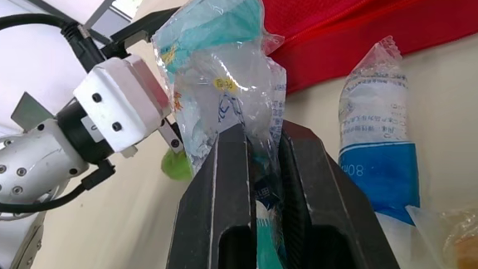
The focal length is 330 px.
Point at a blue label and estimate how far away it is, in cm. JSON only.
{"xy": [382, 168], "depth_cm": 14.3}
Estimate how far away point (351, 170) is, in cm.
15.2
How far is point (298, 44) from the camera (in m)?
0.234
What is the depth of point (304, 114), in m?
0.220
